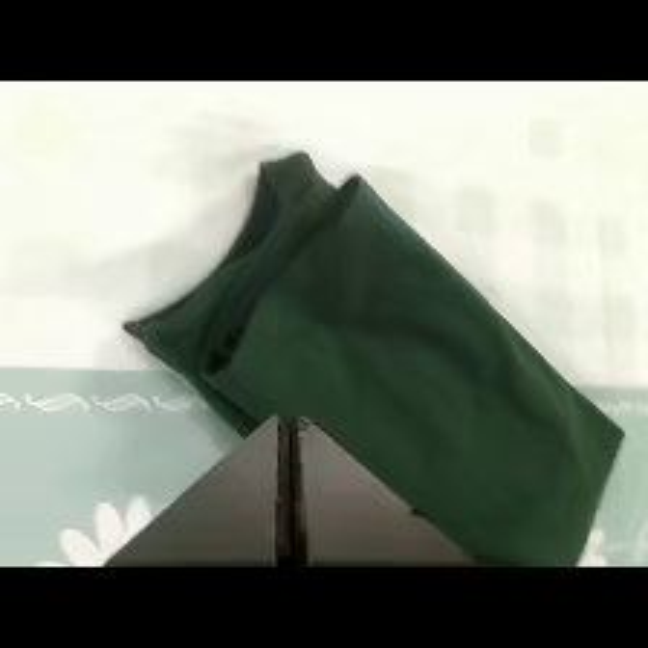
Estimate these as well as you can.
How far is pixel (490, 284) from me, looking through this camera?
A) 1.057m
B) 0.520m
B)
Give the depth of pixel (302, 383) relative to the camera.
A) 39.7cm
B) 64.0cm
A)
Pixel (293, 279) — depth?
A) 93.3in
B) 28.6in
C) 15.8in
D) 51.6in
C)
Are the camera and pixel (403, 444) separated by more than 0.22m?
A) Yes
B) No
A)
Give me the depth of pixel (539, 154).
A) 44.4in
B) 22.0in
B)
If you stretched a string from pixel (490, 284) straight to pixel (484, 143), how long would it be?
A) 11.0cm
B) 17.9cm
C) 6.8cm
A)
